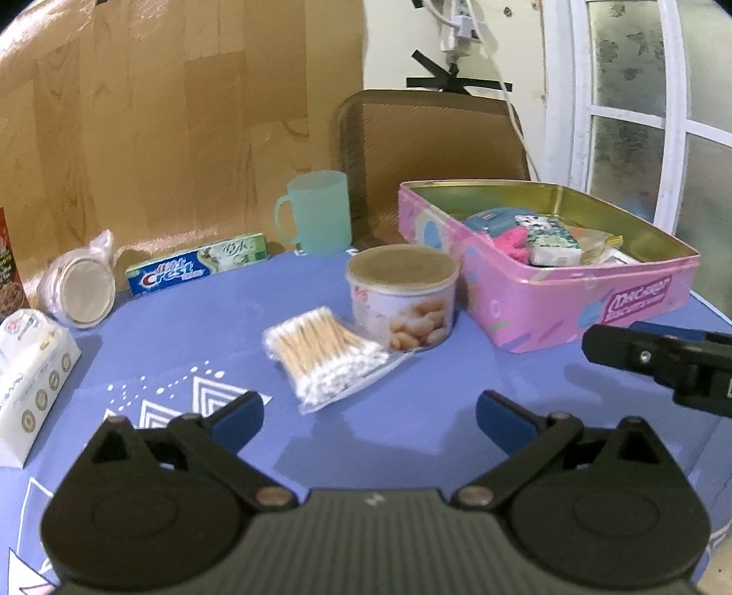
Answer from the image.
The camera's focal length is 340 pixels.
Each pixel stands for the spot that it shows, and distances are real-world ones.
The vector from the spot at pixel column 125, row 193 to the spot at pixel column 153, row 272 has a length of 15 cm.
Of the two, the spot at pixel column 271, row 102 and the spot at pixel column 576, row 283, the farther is the spot at pixel column 271, row 102.
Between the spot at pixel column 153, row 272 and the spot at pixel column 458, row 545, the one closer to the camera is the spot at pixel column 458, row 545.
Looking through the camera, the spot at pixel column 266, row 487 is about 6 cm away.
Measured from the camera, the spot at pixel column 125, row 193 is 37 cm away.
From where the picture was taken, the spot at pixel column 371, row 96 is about 43 cm away.
